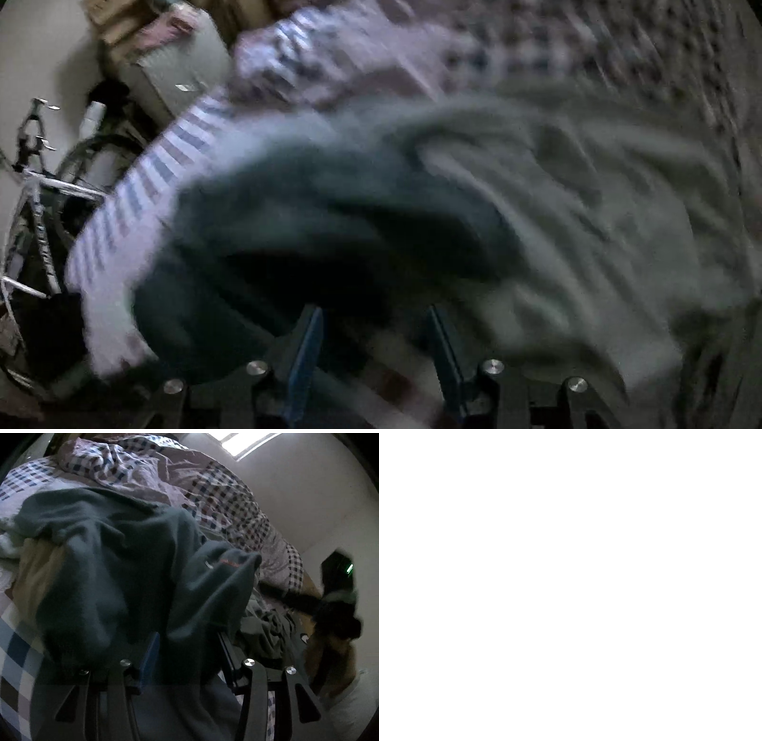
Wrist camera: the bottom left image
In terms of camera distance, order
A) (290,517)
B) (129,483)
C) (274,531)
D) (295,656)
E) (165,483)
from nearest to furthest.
(129,483), (165,483), (295,656), (274,531), (290,517)

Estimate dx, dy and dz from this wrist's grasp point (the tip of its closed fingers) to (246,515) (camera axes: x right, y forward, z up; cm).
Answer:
(32.1, 51.6, 47.5)

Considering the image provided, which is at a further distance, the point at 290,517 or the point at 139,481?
the point at 290,517

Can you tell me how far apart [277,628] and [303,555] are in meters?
1.419

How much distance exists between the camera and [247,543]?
632 millimetres

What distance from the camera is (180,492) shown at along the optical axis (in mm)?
434

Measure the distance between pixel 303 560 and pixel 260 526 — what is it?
92.1 cm

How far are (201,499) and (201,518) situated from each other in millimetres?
104

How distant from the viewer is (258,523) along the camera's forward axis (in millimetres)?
691

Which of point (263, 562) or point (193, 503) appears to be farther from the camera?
point (263, 562)

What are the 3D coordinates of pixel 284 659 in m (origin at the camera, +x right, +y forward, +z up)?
(0.270, 0.311, -0.172)

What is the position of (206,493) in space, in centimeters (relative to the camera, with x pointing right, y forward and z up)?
(8.2, 49.3, 43.1)

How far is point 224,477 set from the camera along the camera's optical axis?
20.51 inches

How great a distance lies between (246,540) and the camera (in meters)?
0.628

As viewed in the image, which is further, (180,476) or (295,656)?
(295,656)

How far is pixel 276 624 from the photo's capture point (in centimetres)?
37.3

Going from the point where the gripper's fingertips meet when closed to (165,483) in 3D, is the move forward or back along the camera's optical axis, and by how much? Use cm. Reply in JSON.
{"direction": "forward", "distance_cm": 27.5}

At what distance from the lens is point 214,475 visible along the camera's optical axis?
0.498 metres

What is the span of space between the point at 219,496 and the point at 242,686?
2.253ft

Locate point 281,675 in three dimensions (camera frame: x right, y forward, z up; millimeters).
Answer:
(54, 61, -44)

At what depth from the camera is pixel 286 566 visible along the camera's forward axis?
72.0cm

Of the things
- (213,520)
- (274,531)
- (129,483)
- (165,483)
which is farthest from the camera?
(274,531)

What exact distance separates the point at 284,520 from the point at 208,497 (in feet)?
3.160

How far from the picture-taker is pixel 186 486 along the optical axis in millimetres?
457

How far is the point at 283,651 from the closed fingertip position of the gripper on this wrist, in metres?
0.350

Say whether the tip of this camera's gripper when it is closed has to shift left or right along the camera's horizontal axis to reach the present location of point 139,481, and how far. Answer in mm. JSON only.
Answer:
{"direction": "left", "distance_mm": 142}

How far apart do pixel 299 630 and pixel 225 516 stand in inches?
33.40
